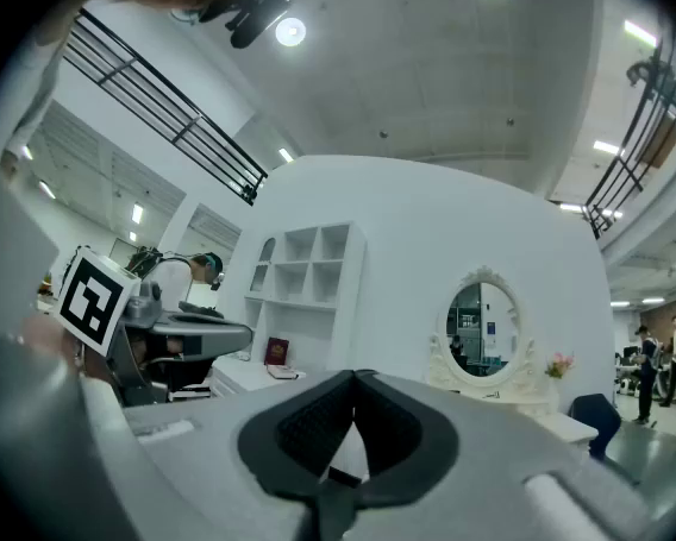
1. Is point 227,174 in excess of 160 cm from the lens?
Yes
